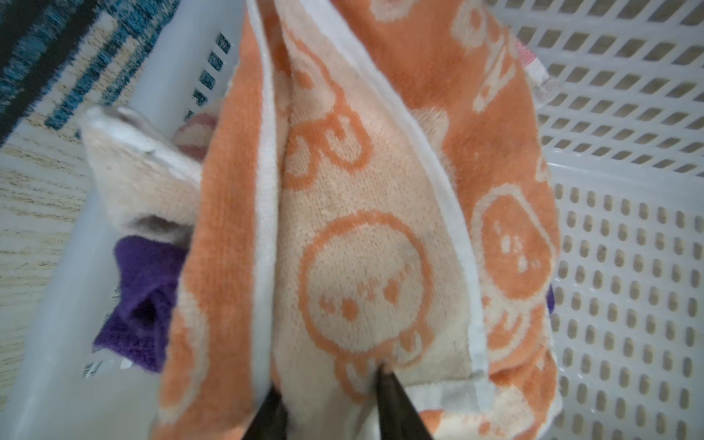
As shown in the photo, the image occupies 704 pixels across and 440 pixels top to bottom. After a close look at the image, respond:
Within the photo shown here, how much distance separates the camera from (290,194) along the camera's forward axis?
2.96 inches

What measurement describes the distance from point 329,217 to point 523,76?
0.372 ft

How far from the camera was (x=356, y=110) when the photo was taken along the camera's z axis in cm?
7.9

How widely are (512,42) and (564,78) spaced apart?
0.047 m

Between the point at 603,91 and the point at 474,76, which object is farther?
the point at 603,91

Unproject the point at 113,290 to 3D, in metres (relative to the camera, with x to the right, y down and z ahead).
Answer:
(-0.099, 0.033, 0.109)

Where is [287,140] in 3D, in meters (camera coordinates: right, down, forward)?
(-0.016, -0.021, 0.078)

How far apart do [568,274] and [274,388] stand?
191mm

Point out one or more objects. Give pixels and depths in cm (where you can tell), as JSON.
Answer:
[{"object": "purple towel", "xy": [140, 297]}, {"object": "orange towel", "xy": [362, 248], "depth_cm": 7.7}, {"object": "whitish towel", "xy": [133, 171], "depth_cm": 7.7}]

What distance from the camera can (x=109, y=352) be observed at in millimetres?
112

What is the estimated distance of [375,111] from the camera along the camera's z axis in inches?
3.10

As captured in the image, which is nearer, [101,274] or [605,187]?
[101,274]

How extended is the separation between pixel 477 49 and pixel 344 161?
2.53 inches

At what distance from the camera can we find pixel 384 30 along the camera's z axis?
0.249 ft

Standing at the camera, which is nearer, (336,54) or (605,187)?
(336,54)

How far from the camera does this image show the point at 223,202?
0.067 meters

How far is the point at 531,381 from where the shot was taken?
11.5 cm

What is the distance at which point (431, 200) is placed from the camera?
8.1 centimetres
